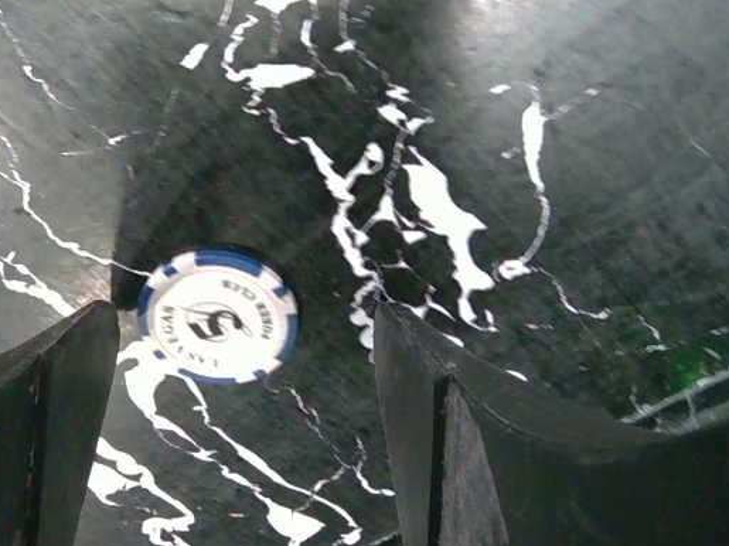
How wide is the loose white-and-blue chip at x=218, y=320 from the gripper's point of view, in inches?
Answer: 1.6 inches
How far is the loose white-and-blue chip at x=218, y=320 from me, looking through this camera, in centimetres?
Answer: 15.4 centimetres
